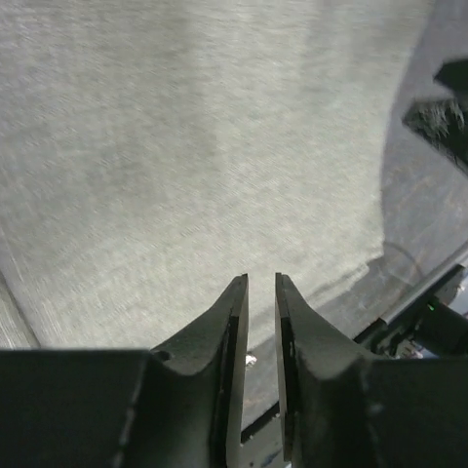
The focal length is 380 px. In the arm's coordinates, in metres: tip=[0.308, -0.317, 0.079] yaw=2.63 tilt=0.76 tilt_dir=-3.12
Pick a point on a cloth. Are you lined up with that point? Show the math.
Cloth: at (149, 151)
Going straight down, the gripper lands at: (176, 221)
Error right in the image: about -0.009 m
Error up in the image: about 0.039 m
Image right, in the arm's axes = (cos(yaw), sin(yaw)) = (cos(2.63), sin(2.63)) = (-0.872, 0.490)
Image up, in the arm's axes = (-sin(yaw), cos(yaw)) = (-0.490, -0.872)
Move = error right * image right + error up * image up = -0.009 * (-0.872, 0.490) + 0.039 * (-0.490, -0.872) = (-0.011, -0.038) m
New position = tip + move = (0.308, -0.317) + (-0.011, -0.038) = (0.297, -0.355) m
Length of the move = sqrt((-0.011)^2 + (-0.038)^2) = 0.040 m
Lined up (within 0.02 m)? 0.040 >= 0.02, so no
